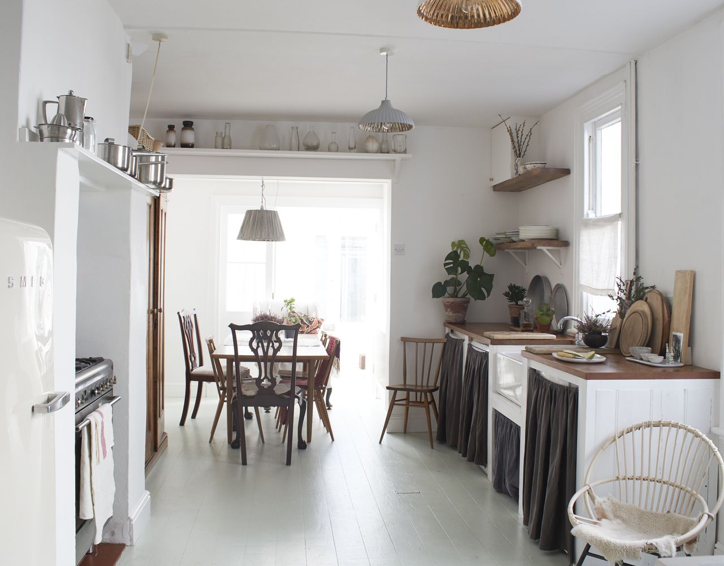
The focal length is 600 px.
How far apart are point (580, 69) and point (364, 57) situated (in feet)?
4.43

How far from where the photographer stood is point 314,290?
24.6 feet

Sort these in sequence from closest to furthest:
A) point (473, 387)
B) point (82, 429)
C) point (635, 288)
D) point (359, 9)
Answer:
point (82, 429) → point (359, 9) → point (635, 288) → point (473, 387)

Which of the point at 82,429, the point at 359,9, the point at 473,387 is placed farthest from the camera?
the point at 473,387

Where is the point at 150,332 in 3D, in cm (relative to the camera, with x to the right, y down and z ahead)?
(-145, 34, 408)

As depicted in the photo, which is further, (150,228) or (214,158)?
(214,158)

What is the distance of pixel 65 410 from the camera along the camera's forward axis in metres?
2.02

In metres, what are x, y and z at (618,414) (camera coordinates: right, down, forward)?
(1.16, 0.59, 2.68)

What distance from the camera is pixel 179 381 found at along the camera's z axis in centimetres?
651

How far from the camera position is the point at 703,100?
292 cm

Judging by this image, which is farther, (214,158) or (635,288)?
(214,158)

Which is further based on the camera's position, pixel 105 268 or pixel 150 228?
pixel 150 228

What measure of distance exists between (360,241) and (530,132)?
10.3 feet

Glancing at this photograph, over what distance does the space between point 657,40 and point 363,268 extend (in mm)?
4822

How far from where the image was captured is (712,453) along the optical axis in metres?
2.42

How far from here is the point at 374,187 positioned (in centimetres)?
720

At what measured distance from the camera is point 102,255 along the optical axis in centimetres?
294

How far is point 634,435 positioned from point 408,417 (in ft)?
8.77

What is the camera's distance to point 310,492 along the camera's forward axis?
12.1 ft

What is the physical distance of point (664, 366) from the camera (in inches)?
112

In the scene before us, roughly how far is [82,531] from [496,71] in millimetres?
3384

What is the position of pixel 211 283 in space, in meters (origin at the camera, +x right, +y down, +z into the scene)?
(-1.67, 0.01, 6.59)

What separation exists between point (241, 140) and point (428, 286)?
6.67ft
